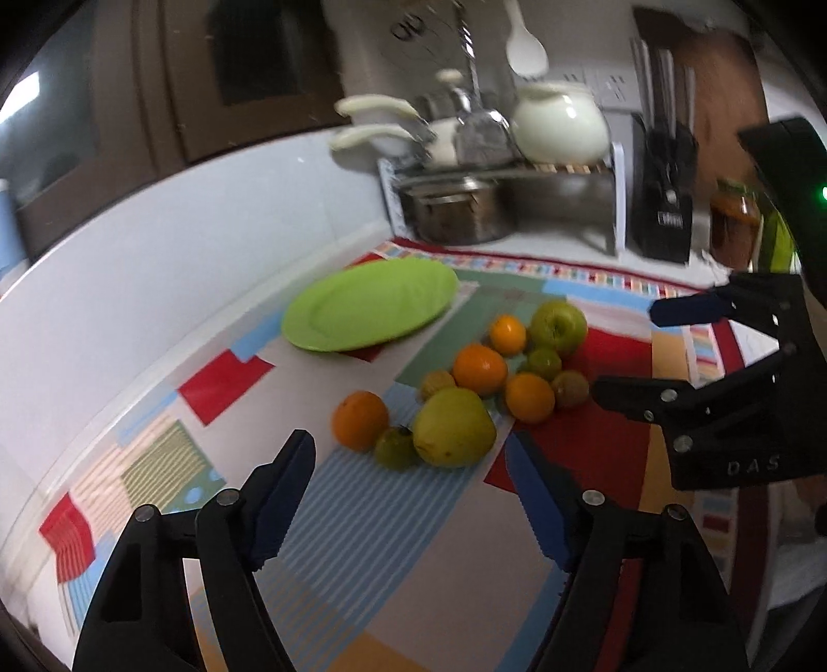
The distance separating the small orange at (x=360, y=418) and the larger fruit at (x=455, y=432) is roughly 7 centimeters.
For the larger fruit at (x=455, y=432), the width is 5 centimeters.
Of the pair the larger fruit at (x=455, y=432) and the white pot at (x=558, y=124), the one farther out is the white pot.
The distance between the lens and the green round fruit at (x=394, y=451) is 19 centimeters.
